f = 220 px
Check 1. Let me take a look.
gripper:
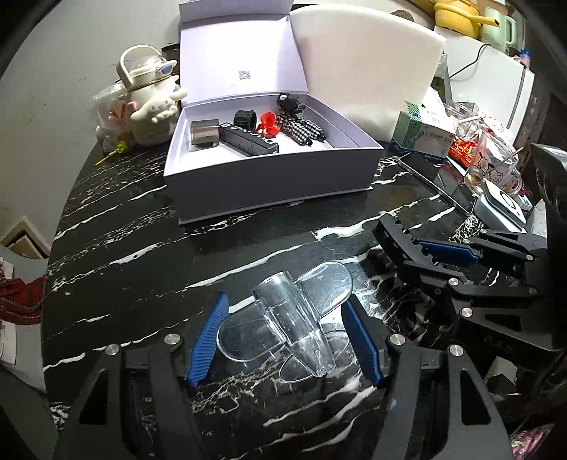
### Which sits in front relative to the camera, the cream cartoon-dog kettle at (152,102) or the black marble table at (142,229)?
the black marble table

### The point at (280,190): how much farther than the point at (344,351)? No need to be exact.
3 inches

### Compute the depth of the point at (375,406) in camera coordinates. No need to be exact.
4 inches

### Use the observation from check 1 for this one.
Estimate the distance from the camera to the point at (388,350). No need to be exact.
3 inches

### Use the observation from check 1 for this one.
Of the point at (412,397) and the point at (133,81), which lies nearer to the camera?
the point at (412,397)

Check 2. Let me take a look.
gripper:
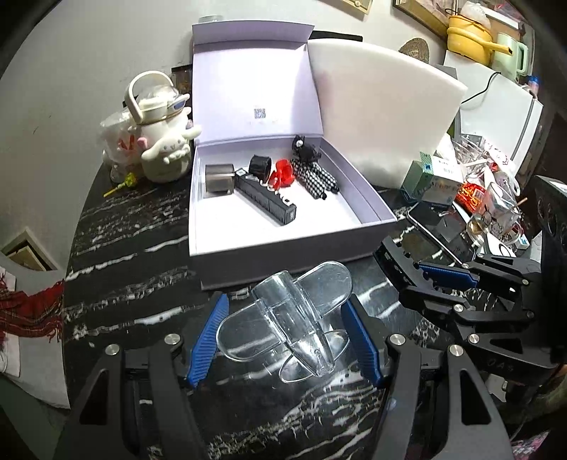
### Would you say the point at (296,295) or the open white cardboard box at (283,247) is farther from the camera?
the open white cardboard box at (283,247)

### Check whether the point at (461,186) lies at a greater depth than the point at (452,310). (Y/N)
Y

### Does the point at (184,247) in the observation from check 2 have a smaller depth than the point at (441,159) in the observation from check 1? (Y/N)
Y

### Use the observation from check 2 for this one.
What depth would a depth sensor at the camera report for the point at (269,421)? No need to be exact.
5 inches

